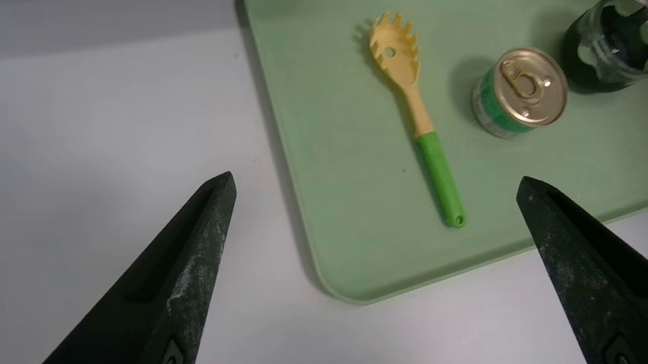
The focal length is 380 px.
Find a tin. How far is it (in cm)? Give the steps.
Location: (520, 88)
Edges: (487, 130), (555, 62)
Span in pixels = sqrt((555 - 487)^2 + (130 - 62)^2) = 96 px
True span: about 7.5 cm
Distance from the camera = focal length * true span / span in pixels = 380 * 7.5 / 96 = 29.7 cm
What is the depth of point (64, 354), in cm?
6.4
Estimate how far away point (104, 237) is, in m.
0.242
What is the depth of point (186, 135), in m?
0.265
